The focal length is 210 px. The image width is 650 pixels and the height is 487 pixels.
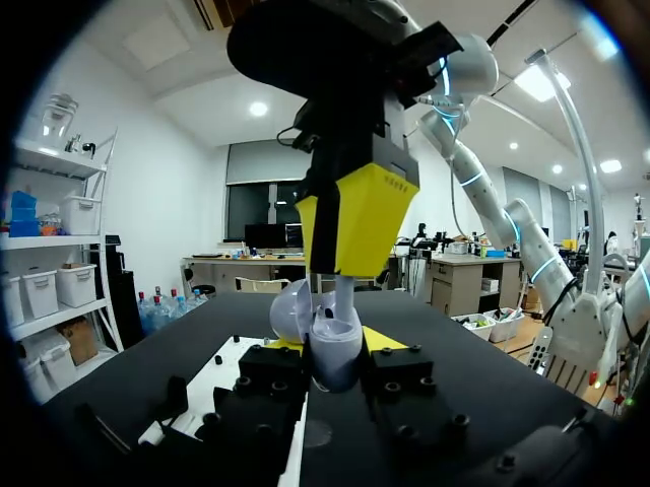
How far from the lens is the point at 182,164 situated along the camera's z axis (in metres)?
2.099

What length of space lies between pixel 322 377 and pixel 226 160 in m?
3.606

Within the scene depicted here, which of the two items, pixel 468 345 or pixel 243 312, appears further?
pixel 243 312

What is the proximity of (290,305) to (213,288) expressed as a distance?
252.5 centimetres

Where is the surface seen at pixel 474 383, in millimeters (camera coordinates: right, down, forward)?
(189, 183, 199)

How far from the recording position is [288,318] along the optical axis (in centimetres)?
9.0

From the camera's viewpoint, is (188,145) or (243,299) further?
(188,145)

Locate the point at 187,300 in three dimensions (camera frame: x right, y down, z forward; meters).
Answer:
(-1.277, 0.461, 1.495)

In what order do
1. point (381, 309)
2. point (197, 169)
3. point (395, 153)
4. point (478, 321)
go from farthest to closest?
point (197, 169) > point (478, 321) > point (381, 309) > point (395, 153)

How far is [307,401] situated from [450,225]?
131.58 inches

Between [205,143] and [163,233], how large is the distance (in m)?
1.597

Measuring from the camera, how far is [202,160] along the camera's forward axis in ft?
8.438

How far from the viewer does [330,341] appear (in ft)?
0.270

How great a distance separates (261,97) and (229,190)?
167.0 centimetres

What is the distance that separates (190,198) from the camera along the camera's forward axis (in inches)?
93.89

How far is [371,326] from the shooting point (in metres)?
0.440

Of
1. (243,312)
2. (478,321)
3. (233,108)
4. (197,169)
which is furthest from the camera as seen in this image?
(197,169)

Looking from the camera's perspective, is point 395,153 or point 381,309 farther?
point 381,309

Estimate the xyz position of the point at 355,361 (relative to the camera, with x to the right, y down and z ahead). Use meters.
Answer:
(0.010, 0.052, 0.088)

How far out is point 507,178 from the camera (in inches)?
118.07

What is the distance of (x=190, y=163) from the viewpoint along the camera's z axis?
227.8 cm

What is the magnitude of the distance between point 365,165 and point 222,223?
10.977ft

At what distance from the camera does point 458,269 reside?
161.7cm
